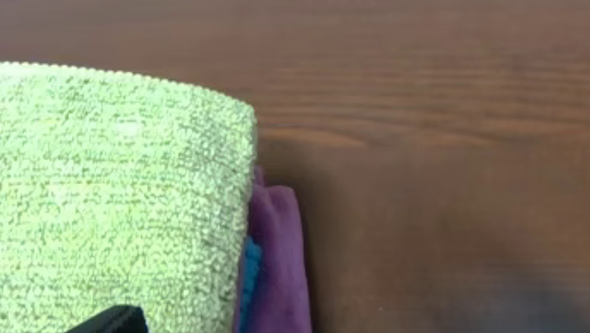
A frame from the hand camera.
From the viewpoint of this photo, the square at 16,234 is nineteen centimetres away.
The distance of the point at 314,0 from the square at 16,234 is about thirty-two centimetres.
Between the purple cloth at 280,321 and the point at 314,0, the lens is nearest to the purple cloth at 280,321.
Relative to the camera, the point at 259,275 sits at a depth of twenty-five centimetres.
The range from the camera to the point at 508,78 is thirty-four centimetres.
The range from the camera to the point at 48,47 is forty-six centimetres.
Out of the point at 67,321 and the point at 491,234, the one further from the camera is the point at 491,234.
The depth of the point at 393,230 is twenty-eight centimetres.
